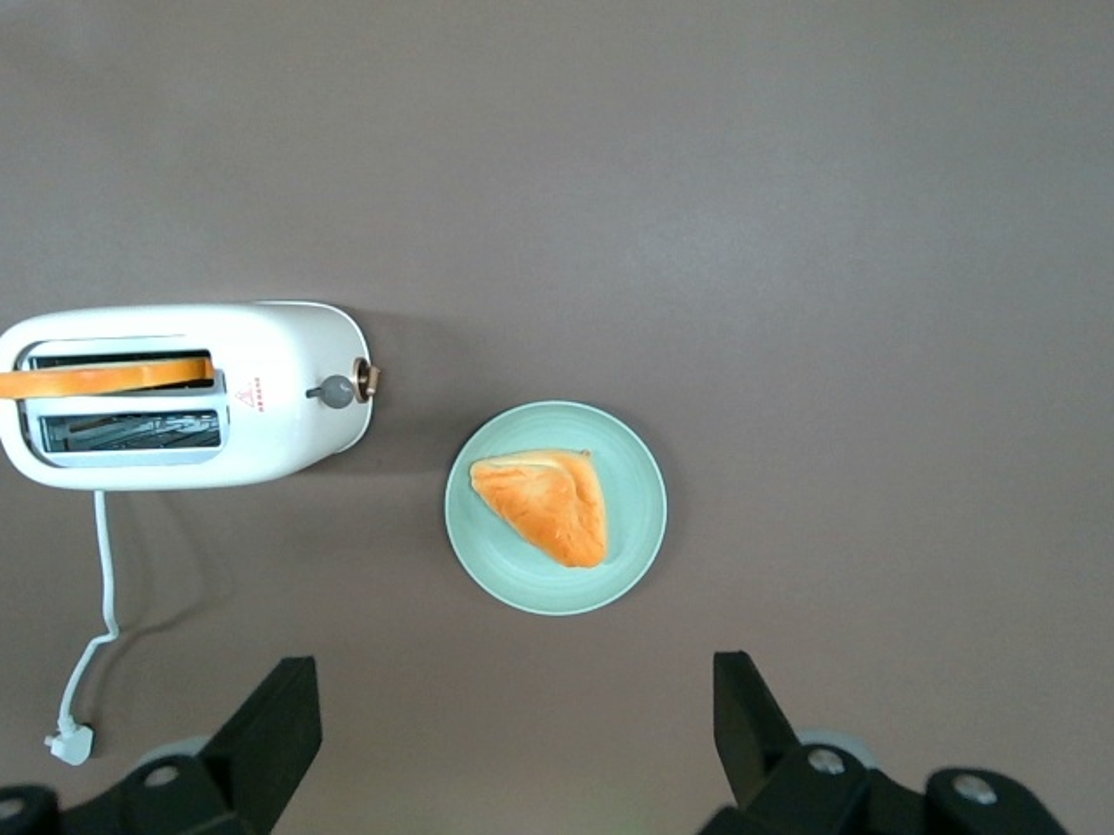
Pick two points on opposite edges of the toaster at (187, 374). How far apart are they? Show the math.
Physical span ≈ 12.6 cm
Edges: (185, 304), (191, 487)
Span in pixels = sqrt((191 - 185)^2 + (487 - 304)^2) = 183 px
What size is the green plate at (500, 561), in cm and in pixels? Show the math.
Physical span ≈ 19.9 cm
Edges: (446, 508), (665, 508)
Span in pixels = 665 - 446 = 219 px
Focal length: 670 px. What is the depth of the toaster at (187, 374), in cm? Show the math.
Depth = focal length * physical span / span in pixels = 670 * 12.6 / 183 = 46.1 cm
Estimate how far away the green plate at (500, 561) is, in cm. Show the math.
Depth = focal length * physical span / span in pixels = 670 * 19.9 / 219 = 60.9 cm
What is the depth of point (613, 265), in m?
0.592
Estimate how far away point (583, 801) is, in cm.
66.7
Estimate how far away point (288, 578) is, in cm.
64.2
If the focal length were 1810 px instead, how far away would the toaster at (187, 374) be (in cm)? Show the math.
Depth = focal length * physical span / span in pixels = 1810 * 12.6 / 183 = 124.6 cm
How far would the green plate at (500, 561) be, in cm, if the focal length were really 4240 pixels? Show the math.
Depth = focal length * physical span / span in pixels = 4240 * 19.9 / 219 = 385.3 cm
